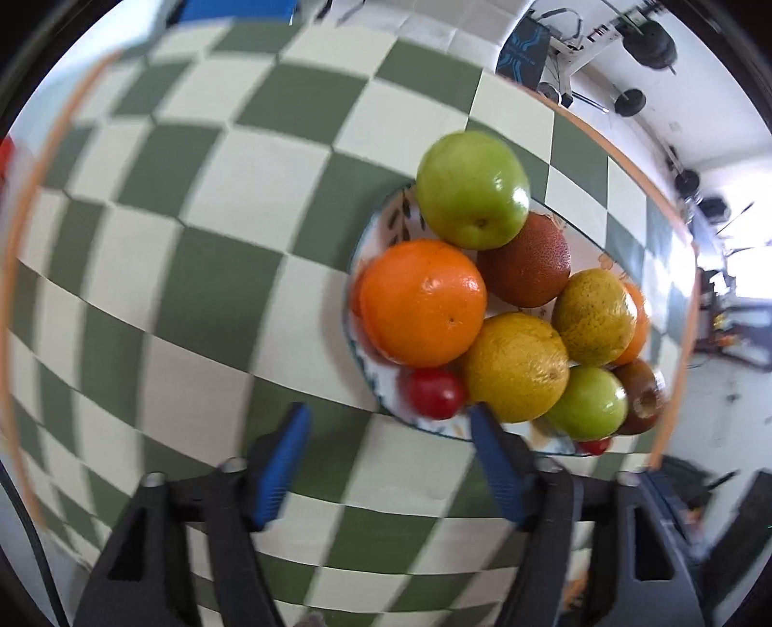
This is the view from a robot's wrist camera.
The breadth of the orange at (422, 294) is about 6 centimetres.
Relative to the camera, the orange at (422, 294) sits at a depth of 12 centimetres.
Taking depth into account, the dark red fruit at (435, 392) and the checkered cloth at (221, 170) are 19 centimetres apart.
